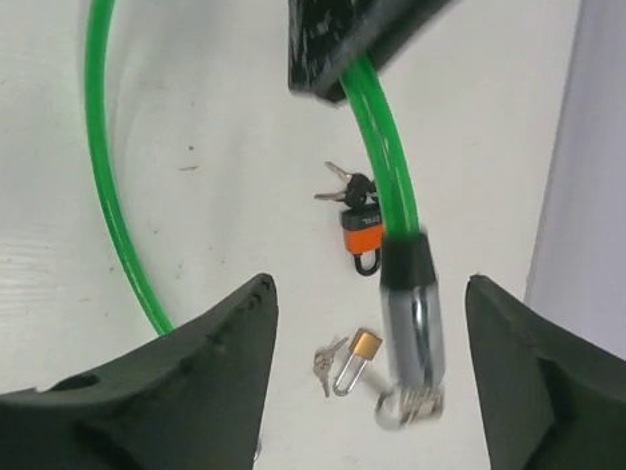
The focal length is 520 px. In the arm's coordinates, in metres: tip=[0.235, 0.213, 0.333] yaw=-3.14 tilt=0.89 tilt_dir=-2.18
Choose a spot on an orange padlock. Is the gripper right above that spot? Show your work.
Orange padlock: pixel (362, 237)
Going straight down, the gripper lands at: (141, 183)
Gap right in the picture ≈ 0.195 m
Gap up in the picture ≈ -0.063 m
Picture right, in the arm's axes = (cos(yaw), sin(yaw)) = (cos(-3.14), sin(-3.14)) = (-1.000, -0.002)
Picture up, in the arm's axes = (-sin(yaw), cos(yaw)) = (0.002, -1.000)
Move = gap right · picture right + gap up · picture up = 0.195 · (-1.000, -0.002) + (-0.063) · (0.002, -1.000) = (-0.195, 0.063) m
New position = tip + move = (0.235, 0.213) + (-0.195, 0.063) = (0.040, 0.276) m
Length of the move = √((-0.195)² + 0.063²) = 0.205 m
Lined up (within 0.02 m)? 0.205 ≥ 0.02, so no
